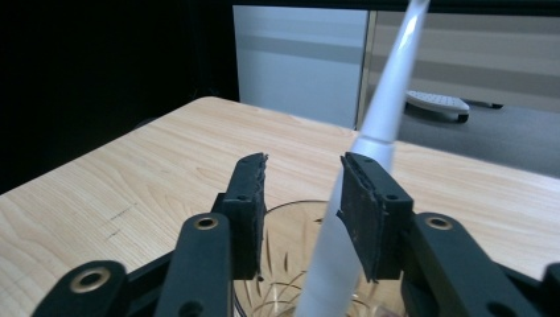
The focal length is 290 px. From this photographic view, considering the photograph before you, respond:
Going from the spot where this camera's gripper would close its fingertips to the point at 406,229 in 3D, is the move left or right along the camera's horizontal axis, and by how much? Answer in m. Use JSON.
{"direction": "right", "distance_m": 0.023}

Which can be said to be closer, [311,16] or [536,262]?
[536,262]

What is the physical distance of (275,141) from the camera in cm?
40.3

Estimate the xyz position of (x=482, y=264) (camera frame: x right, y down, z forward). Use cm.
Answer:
(3.9, 2.0, 5.5)

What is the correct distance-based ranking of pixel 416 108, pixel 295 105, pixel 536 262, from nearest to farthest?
pixel 536 262
pixel 295 105
pixel 416 108

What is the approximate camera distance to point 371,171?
87 millimetres

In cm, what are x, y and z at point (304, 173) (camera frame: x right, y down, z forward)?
(2.9, 1.8, 33.8)

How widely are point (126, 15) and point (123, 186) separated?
112.4 cm

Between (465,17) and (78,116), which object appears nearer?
(465,17)

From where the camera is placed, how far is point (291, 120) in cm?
45.5

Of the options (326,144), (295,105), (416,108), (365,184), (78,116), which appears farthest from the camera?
(416,108)

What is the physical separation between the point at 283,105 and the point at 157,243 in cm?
140.9

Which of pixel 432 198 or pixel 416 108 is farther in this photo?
pixel 416 108

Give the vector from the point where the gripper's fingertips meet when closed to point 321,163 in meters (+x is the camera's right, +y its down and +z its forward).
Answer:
(0.043, -0.001, 0.244)

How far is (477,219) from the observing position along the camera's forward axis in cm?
27.1

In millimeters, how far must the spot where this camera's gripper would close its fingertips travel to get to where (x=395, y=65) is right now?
61

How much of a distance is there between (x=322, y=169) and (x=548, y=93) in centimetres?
118.1

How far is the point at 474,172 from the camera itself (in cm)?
33.0

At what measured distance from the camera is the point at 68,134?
3.684 feet

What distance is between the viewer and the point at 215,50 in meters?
1.404

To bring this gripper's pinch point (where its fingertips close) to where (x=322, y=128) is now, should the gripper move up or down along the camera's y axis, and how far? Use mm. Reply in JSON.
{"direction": "up", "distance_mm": 51}

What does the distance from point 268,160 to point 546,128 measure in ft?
6.406

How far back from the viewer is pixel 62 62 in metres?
1.031

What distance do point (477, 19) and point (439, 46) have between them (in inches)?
5.74

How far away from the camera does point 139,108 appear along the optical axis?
1330 mm

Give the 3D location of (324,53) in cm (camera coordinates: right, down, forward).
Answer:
(21.3, -49.7, 135.9)

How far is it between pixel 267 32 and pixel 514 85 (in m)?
1.078
